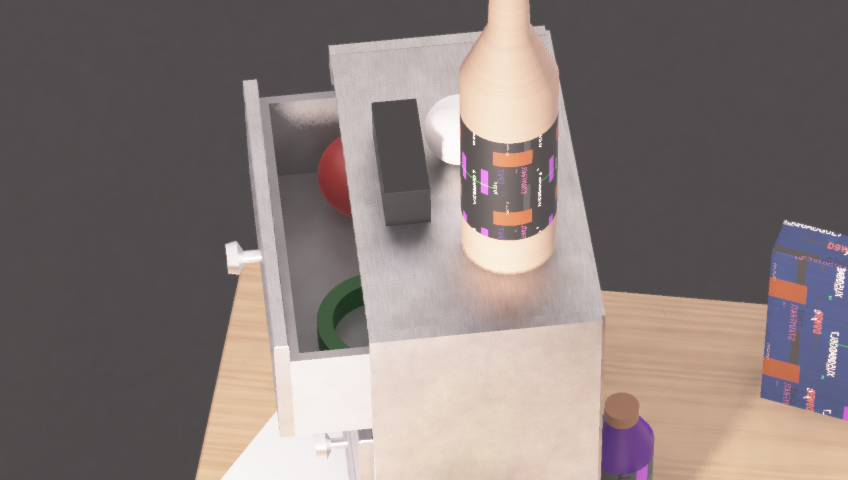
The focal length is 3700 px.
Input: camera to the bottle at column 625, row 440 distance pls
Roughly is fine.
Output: 3.2 meters
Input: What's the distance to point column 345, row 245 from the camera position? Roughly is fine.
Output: 3.1 meters
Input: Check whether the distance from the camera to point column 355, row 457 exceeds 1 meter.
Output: yes
